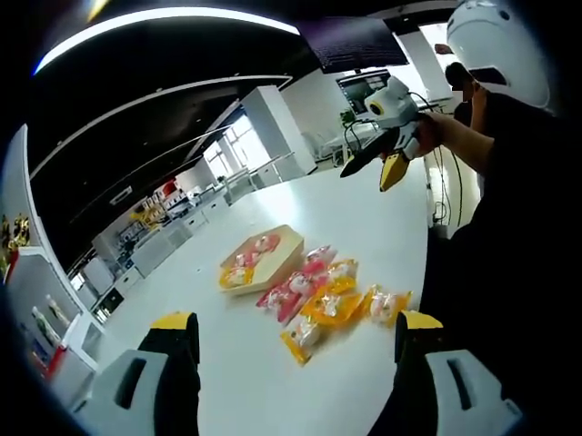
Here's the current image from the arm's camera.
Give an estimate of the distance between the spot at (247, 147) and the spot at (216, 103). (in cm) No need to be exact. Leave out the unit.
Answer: 166
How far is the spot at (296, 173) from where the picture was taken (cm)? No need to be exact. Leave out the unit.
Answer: 406
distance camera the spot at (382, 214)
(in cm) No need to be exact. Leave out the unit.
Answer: 37
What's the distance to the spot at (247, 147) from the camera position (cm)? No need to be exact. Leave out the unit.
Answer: 500
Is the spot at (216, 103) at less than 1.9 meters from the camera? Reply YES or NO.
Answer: NO
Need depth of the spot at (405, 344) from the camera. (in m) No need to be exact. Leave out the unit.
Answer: 0.06
